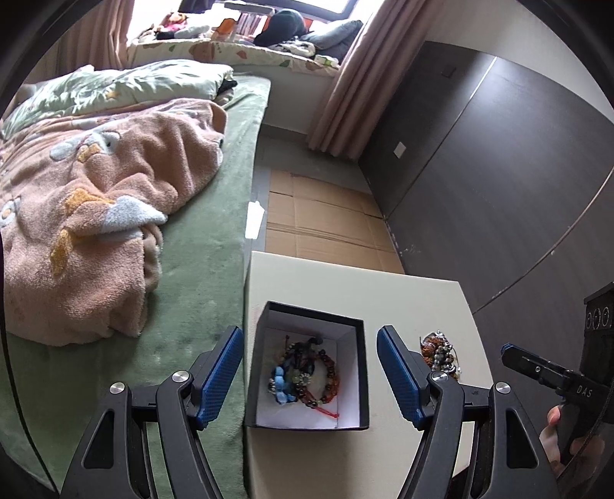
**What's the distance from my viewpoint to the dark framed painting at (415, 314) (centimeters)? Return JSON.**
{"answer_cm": null}

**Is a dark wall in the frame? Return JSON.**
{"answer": true}

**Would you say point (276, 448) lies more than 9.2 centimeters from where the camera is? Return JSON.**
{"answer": true}

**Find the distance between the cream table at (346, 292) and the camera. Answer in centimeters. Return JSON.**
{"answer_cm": 33.0}

